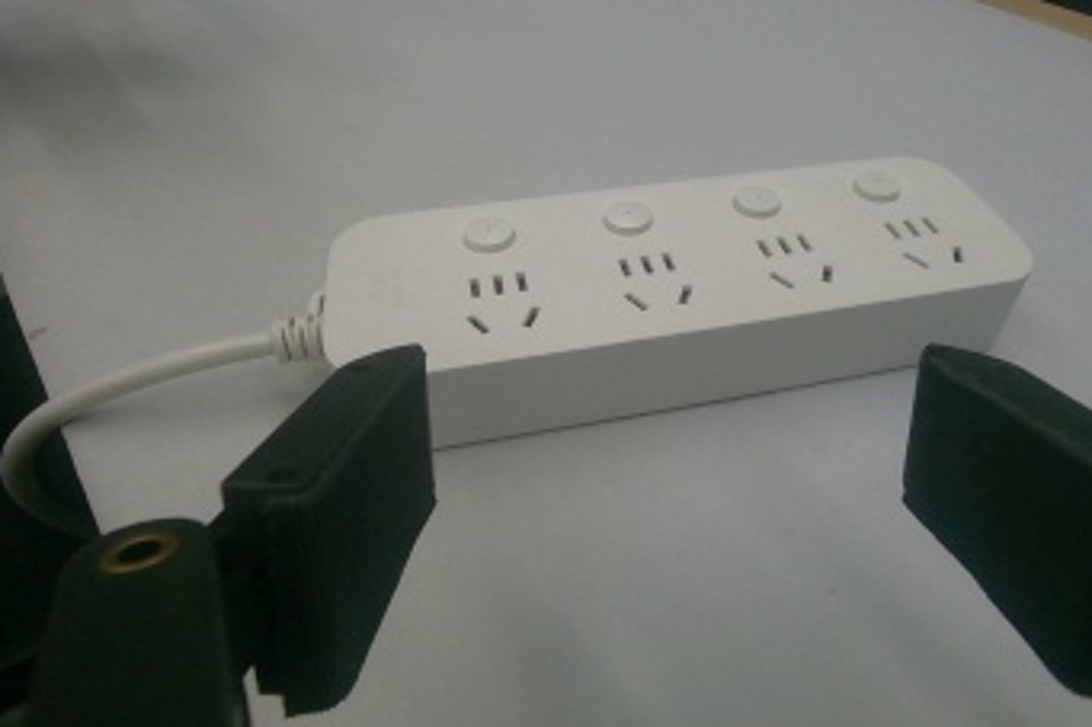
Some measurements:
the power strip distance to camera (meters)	0.188
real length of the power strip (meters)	0.200
